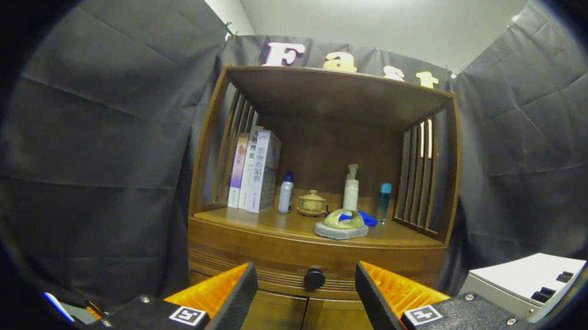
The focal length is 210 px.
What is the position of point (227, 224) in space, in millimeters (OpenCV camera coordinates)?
(-133, 134, 394)

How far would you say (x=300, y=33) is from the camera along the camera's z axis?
1.943 metres

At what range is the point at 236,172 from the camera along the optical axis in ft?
1.950

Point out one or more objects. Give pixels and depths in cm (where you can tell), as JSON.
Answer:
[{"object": "small white bottle", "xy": [286, 193], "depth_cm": 62.3}, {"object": "lidded cup", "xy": [311, 203], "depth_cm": 61.4}, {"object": "dark round knob", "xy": [314, 278], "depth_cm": 31.3}, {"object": "pump bottle", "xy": [351, 187], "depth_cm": 65.3}, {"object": "slim blue bottle", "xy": [384, 200], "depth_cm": 62.9}, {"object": "wooden cabinet", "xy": [223, 127]}]

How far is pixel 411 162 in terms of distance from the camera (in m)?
0.611

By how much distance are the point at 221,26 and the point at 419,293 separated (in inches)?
77.69

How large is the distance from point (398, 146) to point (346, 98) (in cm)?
34.2

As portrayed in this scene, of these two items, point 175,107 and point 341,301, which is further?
point 175,107

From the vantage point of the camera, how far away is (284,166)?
76.9cm

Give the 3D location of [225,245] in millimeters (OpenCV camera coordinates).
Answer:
(-137, 178, 376)

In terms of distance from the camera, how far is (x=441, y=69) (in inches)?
53.33

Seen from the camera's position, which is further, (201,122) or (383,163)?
(201,122)

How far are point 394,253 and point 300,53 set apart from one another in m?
1.661

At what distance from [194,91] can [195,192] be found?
3.289 ft

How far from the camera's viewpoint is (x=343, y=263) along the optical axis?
0.350 metres

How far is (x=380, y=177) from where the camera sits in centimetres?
73.1

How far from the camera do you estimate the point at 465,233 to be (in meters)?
0.877

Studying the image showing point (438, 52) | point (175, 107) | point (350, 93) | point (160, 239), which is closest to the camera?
point (350, 93)
